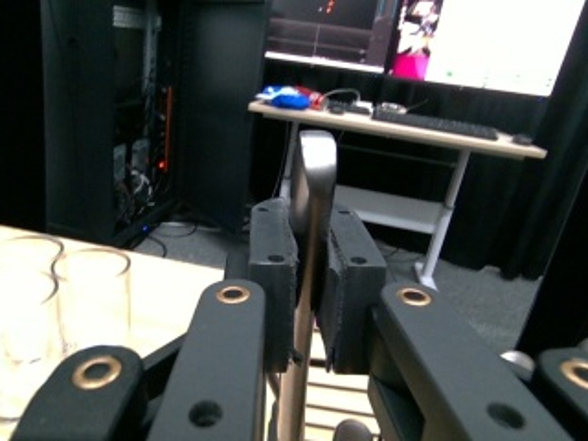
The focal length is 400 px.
camera to the point at (10, 214) longer than camera to the point at (182, 296)?
Answer: yes
So which is further, the point at (348, 416) or the point at (212, 250)?
Answer: The point at (212, 250) is more distant.
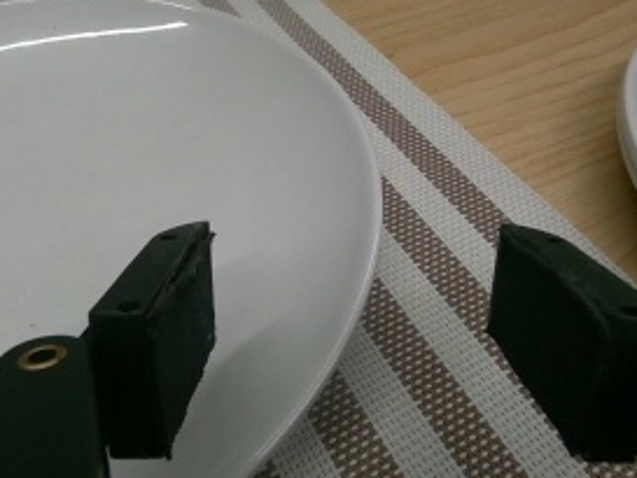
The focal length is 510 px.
camera to the plate at (43, 171) longer than camera to the point at (264, 416)?
Answer: yes
So which is further, the point at (47, 54) or the point at (127, 339)?
Answer: The point at (47, 54) is more distant.
